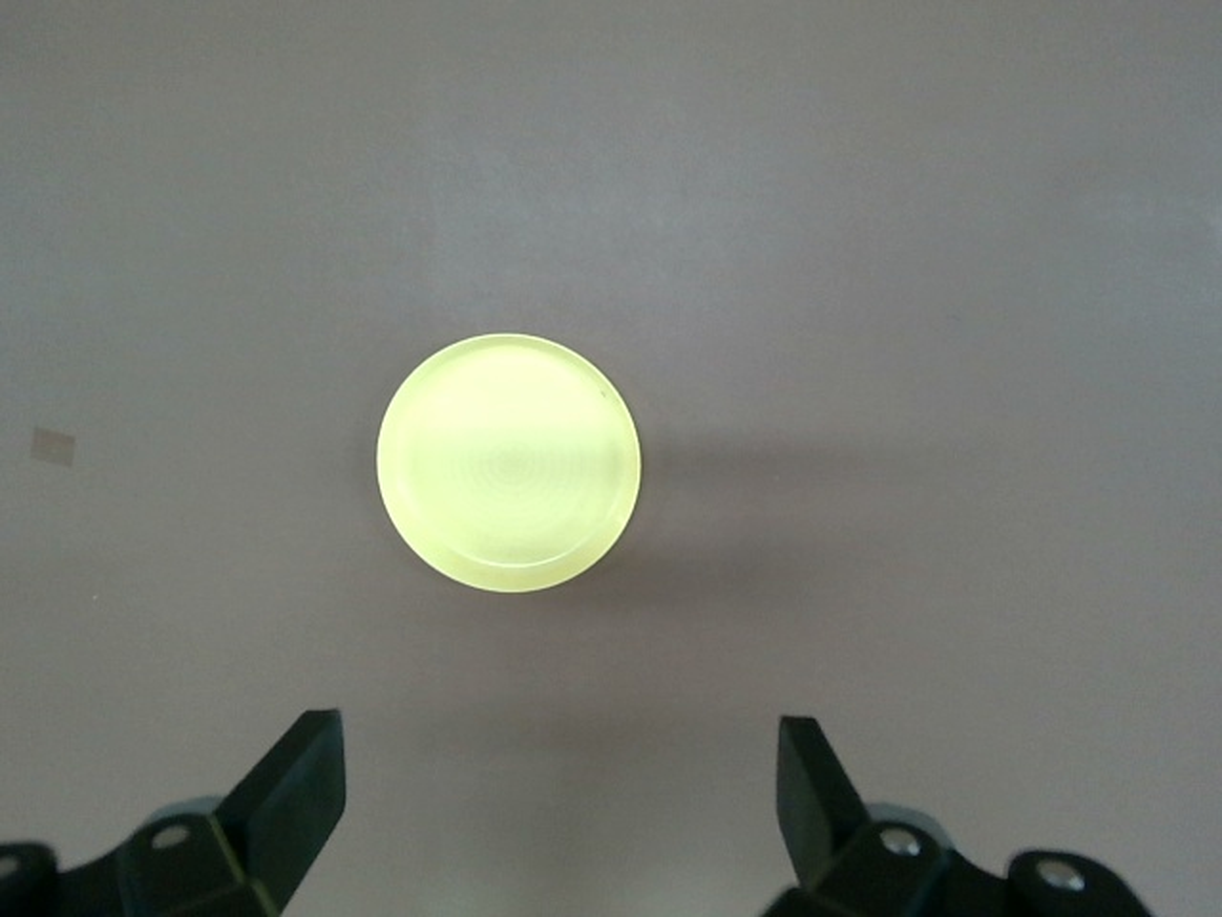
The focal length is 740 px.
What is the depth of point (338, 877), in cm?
59.7
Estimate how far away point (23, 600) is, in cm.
55.2
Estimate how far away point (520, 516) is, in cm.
54.0
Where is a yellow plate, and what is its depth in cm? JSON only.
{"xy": [506, 440], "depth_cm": 53.0}
